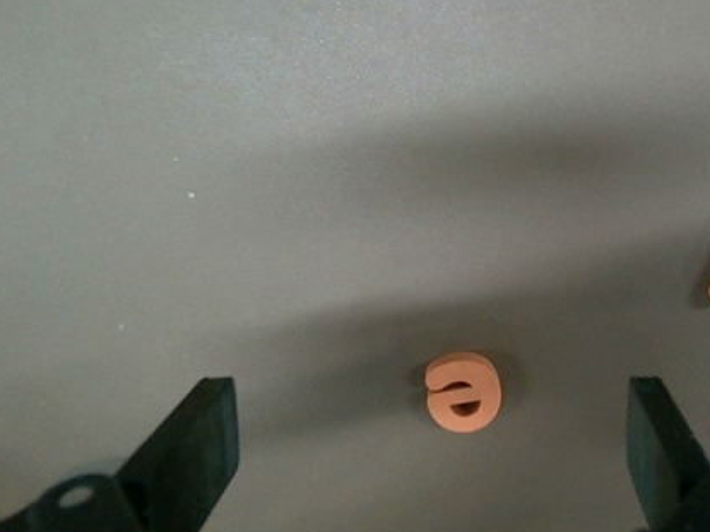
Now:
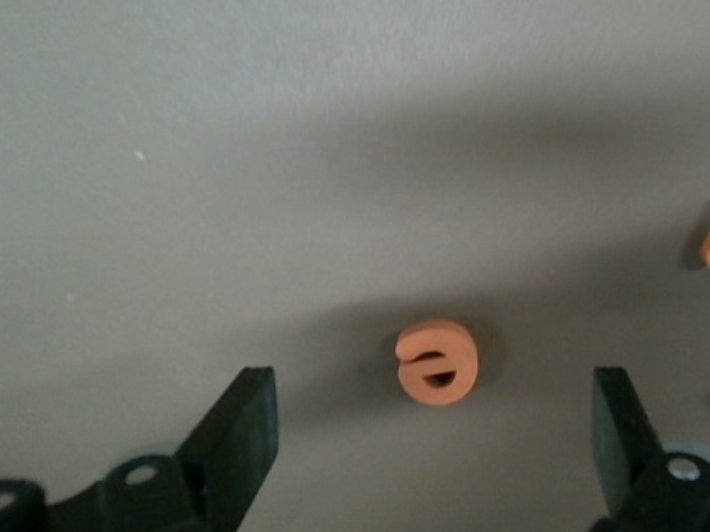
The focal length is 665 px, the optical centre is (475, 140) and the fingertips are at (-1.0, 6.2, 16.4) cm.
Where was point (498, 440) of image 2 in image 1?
[518, 465]
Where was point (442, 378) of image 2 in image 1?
[467, 407]
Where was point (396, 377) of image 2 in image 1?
[424, 405]
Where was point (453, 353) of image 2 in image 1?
[479, 384]
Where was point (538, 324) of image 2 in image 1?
[556, 356]
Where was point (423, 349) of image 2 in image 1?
[451, 380]
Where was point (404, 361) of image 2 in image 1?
[433, 391]
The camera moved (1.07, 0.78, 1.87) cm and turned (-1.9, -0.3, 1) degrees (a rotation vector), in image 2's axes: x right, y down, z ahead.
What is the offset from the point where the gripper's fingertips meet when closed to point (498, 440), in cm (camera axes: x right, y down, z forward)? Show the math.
In image 1: (518, 465)
Lens distortion: small
With the camera's turn undone = (518, 465) rotated by (1.9, 0.3, -1) degrees = (526, 437)
Shift in x = 526 − 498 = 28 px
Pixels from centre = 526 − 475 = 51 px
Depth = (focal length × move right − pixels from centre × move ahead) / shift = (665 × 1.07 − 51 × 1.87) / 28 = (711.55 − 95.37) / 28 = 616.18 / 28 = 22.0 cm
Right of the camera = (x − centre x) × depth / focal length = (498 − 475) × 22.0 / 665 = 0.8 cm
Down from the camera = (y − centre y) × depth / focal length = (440 − 140) × 22.0 / 665 = 9.9 cm
From the fingertips = (right, down, depth) − fingertips = (0.8, 9.9, 22.0) − (-1.0, 6.2, 16.4) = (1.8, 3.7, 5.6) cm
Between the fingers? no
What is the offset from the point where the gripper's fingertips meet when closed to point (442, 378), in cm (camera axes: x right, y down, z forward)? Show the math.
In image 1: (467, 407)
Lens distortion: small
With the camera's turn undone = (467, 407) rotated by (1.9, 0.3, -1) degrees = (475, 382)
Shift in x = 475 − 442 = 33 px
Pixels from centre = 475 − 475 = 0 px
Depth = (focal length × move right − pixels from centre × move ahead) / shift = (665 × 1.07 − 0 × 1.87) / 33 = (711.55 − 0) / 33 = 711.55 / 33 = 21.6 cm
Right of the camera = (x − centre x) × depth / focal length = (442 − 475) × 21.6 / 665 = -1.1 cm
Down from the camera = (y − centre y) × depth / focal length = (378 − 140) × 21.6 / 665 = 7.7 cm
From the fingertips = (right, down, depth) − fingertips = (-1.1, 7.7, 21.6) − (-1.0, 6.2, 16.4) = (-0.1, 1.5, 5.2) cm
Between the fingers? no
